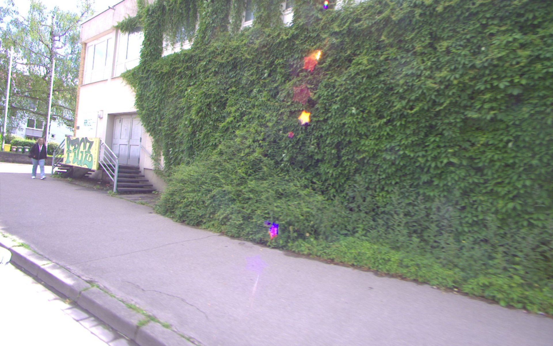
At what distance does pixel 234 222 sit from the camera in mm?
5817

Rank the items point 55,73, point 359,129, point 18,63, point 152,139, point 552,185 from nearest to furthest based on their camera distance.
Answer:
point 552,185
point 359,129
point 152,139
point 18,63
point 55,73

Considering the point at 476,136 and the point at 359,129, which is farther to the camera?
the point at 359,129

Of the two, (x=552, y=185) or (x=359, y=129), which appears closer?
(x=552, y=185)

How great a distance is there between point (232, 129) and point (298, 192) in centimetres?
289

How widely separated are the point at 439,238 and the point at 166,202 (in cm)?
593

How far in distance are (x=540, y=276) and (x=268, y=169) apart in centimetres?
491

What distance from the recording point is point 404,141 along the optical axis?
529 cm

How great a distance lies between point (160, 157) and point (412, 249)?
936cm

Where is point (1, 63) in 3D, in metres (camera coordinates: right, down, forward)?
(-20.98, -8.56, 21.54)

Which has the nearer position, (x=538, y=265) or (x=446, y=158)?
(x=538, y=265)

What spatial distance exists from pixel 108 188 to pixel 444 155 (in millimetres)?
11011

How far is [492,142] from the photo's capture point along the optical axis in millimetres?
4563

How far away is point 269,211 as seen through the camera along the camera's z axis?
5.59 metres

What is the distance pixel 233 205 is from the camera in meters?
6.15

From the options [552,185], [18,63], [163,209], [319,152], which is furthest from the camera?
[18,63]

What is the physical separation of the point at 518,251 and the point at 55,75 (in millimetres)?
33234

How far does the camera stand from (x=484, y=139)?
4.61 meters

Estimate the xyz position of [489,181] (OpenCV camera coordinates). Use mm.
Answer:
(3478, 16, 4668)

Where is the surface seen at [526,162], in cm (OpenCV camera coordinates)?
(370, -26, 422)

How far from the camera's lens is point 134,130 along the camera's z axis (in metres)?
12.8

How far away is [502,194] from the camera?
14.5 ft

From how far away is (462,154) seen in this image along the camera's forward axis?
4.84 meters
